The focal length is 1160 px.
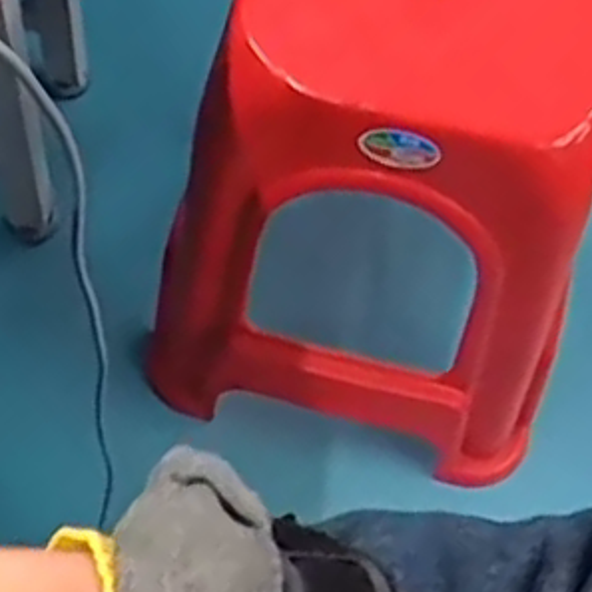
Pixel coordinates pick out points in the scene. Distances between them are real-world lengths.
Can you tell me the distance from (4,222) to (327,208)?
0.39m

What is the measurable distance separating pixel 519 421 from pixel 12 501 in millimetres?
642

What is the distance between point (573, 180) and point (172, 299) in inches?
16.07

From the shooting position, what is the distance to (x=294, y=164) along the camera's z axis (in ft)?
2.97

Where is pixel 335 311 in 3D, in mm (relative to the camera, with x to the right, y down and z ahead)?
(44, 18, 1288)

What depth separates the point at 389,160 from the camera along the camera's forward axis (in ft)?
2.83

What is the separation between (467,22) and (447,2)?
2.2 cm

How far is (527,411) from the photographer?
3.923 ft

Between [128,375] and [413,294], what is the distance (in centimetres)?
31.2

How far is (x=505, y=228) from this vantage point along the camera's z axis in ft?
2.98

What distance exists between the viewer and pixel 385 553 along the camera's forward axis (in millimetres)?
315

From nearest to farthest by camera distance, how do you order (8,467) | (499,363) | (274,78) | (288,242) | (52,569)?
(52,569), (274,78), (499,363), (288,242), (8,467)

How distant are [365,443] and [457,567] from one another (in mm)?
917

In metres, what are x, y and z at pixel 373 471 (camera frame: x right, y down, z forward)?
(0.084, 0.189, 1.252)

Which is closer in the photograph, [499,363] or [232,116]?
[232,116]

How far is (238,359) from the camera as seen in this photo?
108.7cm

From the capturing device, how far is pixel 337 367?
42.65 inches

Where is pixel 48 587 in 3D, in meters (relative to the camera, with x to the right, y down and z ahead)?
(-0.055, 0.065, 0.258)

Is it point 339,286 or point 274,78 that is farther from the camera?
point 339,286

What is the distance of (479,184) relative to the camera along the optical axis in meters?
0.86

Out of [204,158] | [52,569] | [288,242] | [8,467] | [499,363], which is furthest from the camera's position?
[8,467]

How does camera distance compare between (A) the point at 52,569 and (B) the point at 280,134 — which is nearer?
(A) the point at 52,569

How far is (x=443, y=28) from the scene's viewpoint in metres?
0.92
